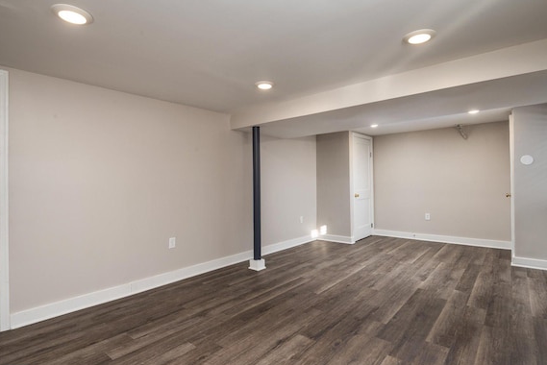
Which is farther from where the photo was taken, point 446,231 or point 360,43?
point 446,231

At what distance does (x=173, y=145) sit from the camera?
3.59m

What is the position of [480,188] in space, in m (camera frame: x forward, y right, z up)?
(5.23, 3.65, -0.11)

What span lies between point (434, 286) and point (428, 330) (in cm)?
112

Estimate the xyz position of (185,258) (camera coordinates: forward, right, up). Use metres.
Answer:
(3.71, -1.12, -0.97)

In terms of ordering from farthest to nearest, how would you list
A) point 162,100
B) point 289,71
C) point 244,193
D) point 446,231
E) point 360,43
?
point 446,231 → point 244,193 → point 162,100 → point 289,71 → point 360,43

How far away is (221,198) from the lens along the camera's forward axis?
13.7 feet

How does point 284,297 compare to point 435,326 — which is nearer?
point 435,326

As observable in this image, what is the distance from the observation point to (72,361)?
1985mm

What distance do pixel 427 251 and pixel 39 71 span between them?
563 centimetres

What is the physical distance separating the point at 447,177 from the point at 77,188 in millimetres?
5845

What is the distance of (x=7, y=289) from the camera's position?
2429 millimetres

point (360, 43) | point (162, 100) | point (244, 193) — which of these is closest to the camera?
point (360, 43)

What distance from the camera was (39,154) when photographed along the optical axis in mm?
2614

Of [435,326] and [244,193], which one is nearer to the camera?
[435,326]

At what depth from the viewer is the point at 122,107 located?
3.15m

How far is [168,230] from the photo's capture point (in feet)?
11.6

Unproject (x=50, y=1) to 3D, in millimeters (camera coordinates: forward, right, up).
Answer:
(1567, -1204, 978)

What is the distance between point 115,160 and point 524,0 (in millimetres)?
3470

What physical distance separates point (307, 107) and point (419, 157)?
353cm

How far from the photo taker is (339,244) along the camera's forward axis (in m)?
5.51

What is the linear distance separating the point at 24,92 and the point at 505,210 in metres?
6.70

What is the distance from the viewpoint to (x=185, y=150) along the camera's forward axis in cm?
372
